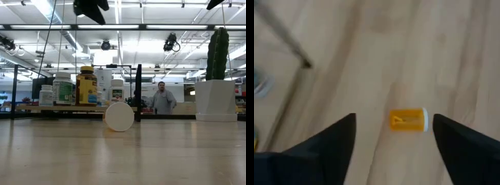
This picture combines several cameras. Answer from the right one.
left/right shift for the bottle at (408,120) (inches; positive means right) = 1.5
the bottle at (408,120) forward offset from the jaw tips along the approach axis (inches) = 7.0
